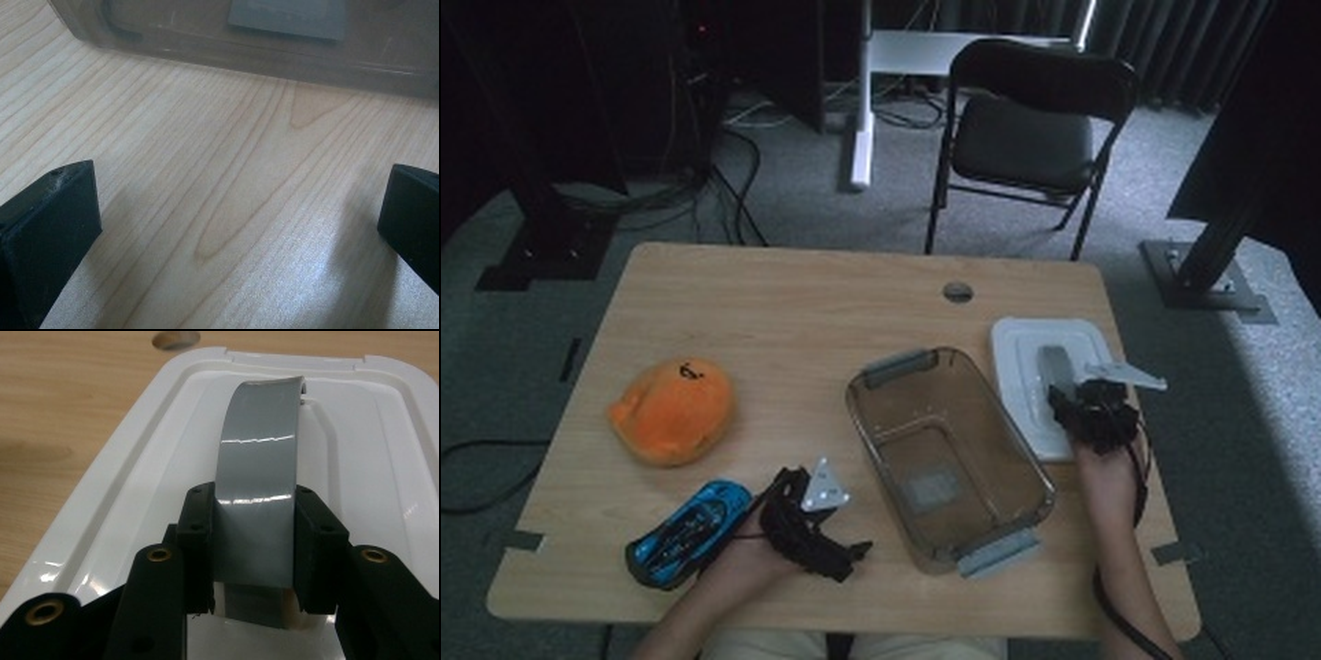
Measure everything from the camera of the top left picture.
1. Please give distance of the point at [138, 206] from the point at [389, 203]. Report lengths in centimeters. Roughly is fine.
approx. 8 centimeters
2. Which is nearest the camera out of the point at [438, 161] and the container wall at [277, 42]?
the point at [438, 161]
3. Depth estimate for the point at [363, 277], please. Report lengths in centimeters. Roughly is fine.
approx. 9 centimeters
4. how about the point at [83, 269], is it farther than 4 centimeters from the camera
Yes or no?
yes
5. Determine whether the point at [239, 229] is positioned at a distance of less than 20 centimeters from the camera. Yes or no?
yes
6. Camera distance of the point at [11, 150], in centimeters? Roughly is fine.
approx. 11 centimeters
